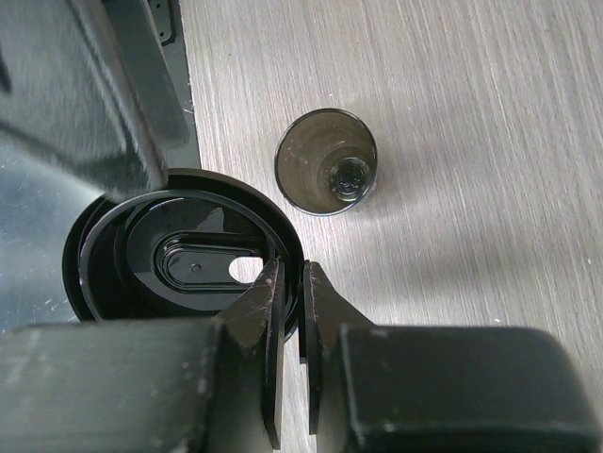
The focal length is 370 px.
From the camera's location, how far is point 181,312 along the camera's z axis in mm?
160

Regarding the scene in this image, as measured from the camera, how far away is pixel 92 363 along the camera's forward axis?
3.2 cm

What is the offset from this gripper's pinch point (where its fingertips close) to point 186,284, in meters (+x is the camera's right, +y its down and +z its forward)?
(-0.047, 0.007, 0.006)

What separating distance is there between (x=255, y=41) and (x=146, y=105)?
0.311m

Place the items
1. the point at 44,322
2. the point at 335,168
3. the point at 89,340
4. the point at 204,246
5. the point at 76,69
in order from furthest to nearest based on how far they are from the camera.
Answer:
the point at 44,322, the point at 335,168, the point at 204,246, the point at 76,69, the point at 89,340

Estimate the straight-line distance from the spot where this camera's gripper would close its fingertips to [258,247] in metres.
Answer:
0.018

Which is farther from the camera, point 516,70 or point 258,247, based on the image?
point 516,70

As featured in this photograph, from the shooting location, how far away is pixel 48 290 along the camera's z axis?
0.537 m

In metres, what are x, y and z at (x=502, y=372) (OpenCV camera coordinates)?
(0.018, 0.013, 0.032)

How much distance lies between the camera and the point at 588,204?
31.7 centimetres

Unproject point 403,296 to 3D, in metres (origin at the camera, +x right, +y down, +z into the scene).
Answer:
(0.101, 0.070, 0.368)

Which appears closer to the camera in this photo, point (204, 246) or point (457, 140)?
point (204, 246)

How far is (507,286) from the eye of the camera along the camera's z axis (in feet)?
1.105

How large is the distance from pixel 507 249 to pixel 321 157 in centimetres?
19.8

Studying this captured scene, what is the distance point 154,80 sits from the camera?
0.169 meters

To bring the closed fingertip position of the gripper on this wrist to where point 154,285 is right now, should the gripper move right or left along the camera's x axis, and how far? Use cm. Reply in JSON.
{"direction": "left", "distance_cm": 5.9}

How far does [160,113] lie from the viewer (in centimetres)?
17.4

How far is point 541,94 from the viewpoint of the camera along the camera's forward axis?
13.09 inches

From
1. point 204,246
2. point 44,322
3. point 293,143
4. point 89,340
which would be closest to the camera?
point 89,340

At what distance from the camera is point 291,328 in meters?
0.148

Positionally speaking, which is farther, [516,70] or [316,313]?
[516,70]

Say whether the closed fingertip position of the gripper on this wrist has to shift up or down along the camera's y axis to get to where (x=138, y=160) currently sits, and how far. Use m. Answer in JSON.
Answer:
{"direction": "up", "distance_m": 0.034}

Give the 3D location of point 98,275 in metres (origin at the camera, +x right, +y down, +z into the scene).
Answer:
(-0.077, 0.019, 0.139)

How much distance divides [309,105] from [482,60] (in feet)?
0.580

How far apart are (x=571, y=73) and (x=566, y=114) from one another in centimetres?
3.7

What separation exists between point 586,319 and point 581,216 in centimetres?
8.9

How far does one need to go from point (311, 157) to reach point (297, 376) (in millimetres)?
236
